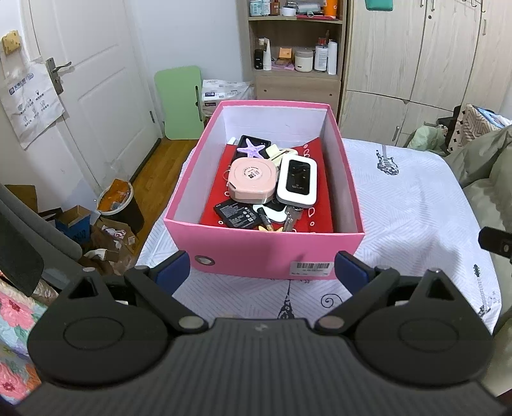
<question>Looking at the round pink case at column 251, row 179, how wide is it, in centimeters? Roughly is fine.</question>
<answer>7</answer>
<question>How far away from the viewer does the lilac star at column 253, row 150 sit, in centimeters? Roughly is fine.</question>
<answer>43</answer>
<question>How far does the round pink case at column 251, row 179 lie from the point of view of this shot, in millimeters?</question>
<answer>348</answer>
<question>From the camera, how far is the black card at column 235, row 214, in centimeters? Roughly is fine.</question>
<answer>35</answer>
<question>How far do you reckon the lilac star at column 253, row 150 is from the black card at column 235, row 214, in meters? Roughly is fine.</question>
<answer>0.14</answer>
